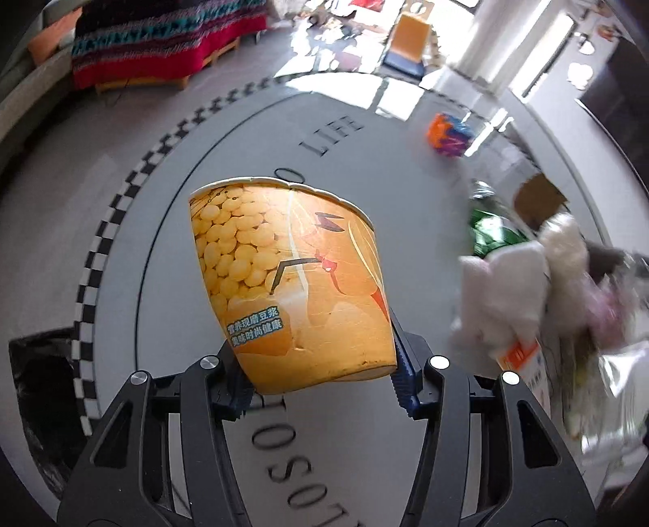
So how far away from us is pixel column 139, row 249 in this picture?
about 12.9 cm
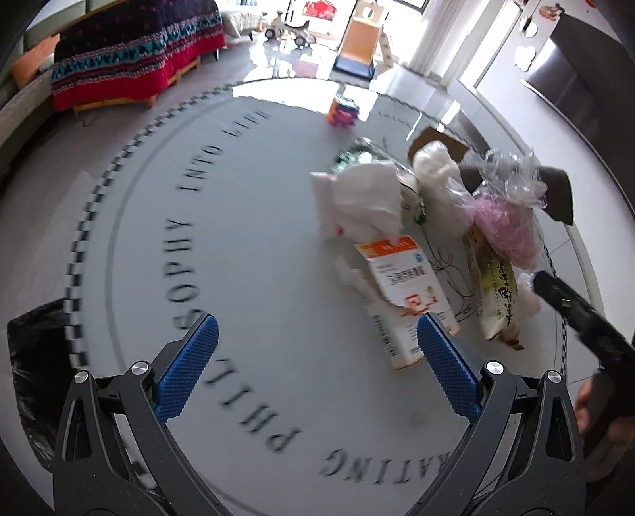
So how far away from us is pixel column 313, row 150 in this picture?
about 28.5 cm
